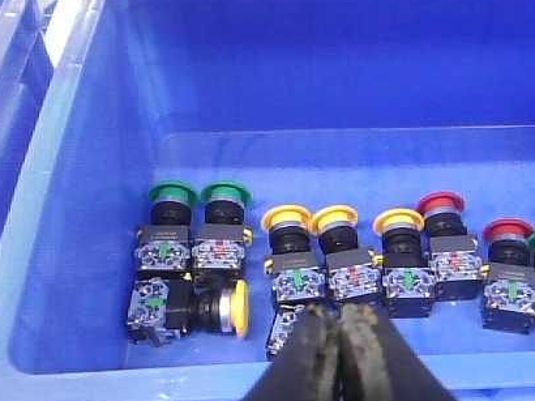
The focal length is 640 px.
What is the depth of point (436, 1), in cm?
47.7
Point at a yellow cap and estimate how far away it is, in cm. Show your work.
Location: (332, 213)
Edges: (310, 224), (355, 211)
Apparent span = √((355 - 310)² + (224 - 211)²) = 47 px
True span ≈ 3.5 cm
Distance = focal length × true span / apparent span = 640 × 3.5 / 47 = 47.7 cm
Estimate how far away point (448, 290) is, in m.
0.450
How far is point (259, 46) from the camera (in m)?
0.497
